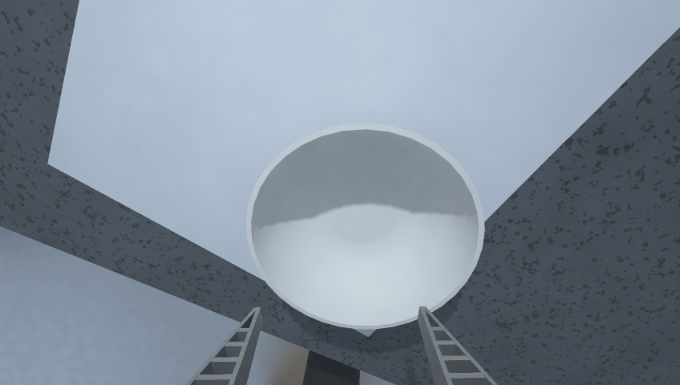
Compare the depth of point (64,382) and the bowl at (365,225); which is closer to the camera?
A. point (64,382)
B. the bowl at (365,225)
B.
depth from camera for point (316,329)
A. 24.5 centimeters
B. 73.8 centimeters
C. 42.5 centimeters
A.
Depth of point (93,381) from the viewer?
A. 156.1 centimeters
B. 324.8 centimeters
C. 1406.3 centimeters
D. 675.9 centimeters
A.
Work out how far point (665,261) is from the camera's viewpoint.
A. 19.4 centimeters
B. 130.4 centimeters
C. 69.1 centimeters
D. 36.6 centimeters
A.
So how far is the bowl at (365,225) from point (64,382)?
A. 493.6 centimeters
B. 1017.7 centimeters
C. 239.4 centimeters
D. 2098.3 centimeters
C.
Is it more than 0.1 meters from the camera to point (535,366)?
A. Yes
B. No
A.
